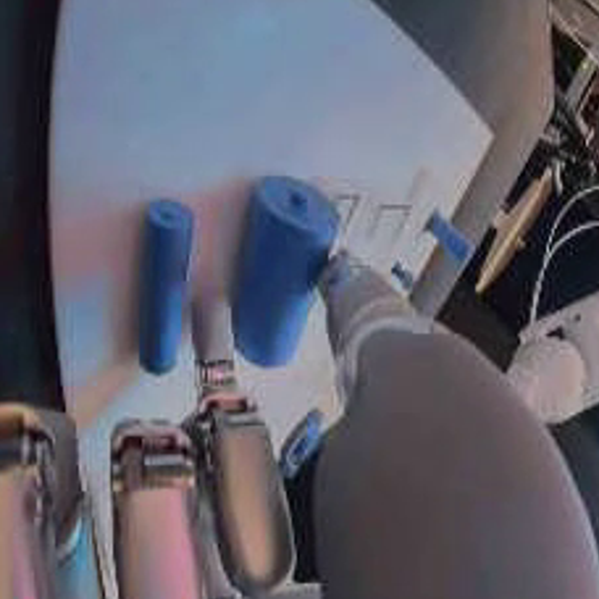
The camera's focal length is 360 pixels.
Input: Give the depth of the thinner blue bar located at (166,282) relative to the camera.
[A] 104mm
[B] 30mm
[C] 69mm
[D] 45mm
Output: A
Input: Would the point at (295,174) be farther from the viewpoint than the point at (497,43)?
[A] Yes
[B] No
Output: B
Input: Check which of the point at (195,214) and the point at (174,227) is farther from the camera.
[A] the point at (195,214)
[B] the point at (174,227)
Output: A
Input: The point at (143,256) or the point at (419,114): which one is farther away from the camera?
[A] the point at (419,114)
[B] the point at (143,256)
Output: A
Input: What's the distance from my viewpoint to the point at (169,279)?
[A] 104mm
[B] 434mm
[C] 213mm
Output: A
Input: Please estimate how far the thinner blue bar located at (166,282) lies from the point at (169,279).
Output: 1mm
